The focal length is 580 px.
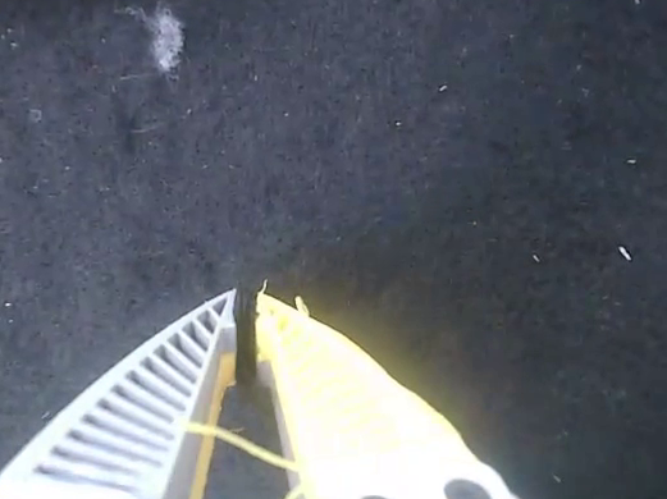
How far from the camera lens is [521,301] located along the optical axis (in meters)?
0.13

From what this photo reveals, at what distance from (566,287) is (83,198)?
11.2 centimetres

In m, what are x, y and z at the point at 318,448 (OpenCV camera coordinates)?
(-0.002, 0.029, 0.086)

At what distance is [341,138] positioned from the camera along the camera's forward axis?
13.5 centimetres

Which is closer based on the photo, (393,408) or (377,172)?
(393,408)

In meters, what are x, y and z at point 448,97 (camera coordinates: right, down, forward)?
(0.027, -0.035, 0.134)

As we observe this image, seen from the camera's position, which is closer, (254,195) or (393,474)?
(393,474)

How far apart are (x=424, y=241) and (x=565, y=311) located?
3.4 centimetres

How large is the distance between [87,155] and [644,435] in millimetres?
140

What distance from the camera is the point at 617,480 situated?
132mm

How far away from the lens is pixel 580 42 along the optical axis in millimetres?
134

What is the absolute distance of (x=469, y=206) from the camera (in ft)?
0.44

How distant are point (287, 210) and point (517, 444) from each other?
0.237ft

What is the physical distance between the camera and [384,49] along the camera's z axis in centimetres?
13.5

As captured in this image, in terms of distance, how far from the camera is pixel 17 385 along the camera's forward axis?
0.442ft

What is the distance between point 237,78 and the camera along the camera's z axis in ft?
0.44

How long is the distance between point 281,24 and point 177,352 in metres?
0.08

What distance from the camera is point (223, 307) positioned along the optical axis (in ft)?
0.39

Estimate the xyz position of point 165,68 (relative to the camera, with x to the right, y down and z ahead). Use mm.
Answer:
(-40, -43, 136)
